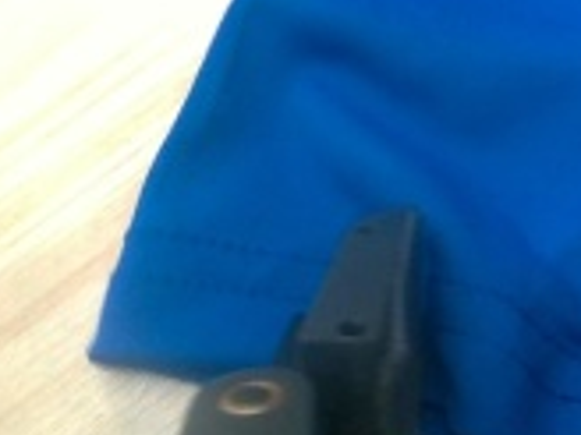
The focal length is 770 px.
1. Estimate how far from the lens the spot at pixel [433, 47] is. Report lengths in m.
About 0.118 meters.
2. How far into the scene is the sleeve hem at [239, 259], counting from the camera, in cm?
About 10.5 centimeters.
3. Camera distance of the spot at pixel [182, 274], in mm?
About 105 millimeters.
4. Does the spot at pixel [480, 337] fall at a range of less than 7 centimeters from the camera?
No.
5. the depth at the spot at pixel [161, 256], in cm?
About 10.7 centimeters.
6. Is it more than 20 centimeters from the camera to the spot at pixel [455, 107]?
No.
